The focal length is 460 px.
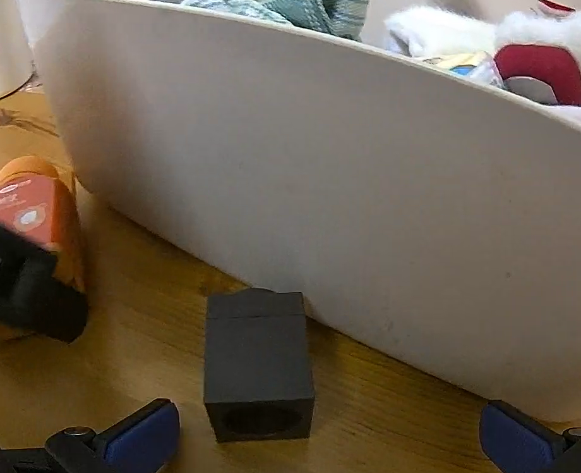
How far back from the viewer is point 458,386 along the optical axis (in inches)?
6.52

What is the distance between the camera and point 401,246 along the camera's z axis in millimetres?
124

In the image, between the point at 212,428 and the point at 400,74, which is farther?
the point at 212,428

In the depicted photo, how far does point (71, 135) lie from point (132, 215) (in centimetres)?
4.9

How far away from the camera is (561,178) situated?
83mm

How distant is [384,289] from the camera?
0.465ft

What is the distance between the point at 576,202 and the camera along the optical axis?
85mm

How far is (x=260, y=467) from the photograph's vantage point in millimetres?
144

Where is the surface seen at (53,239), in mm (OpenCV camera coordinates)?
(-91, -1, 164)

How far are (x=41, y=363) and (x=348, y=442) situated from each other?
125mm

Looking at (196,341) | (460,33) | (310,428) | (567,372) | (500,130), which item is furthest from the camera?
(460,33)

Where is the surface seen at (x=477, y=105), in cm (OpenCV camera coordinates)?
(3.5, -2.6, 8.4)

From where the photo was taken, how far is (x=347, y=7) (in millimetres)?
139

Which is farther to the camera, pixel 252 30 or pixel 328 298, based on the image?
pixel 328 298

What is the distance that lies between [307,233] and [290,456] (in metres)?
0.075

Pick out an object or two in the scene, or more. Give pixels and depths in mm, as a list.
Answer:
- bottle [36,217]: 171 mm
- black box [257,367]: 139 mm

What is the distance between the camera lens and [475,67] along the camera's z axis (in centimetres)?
16.8

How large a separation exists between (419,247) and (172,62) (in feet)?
0.277
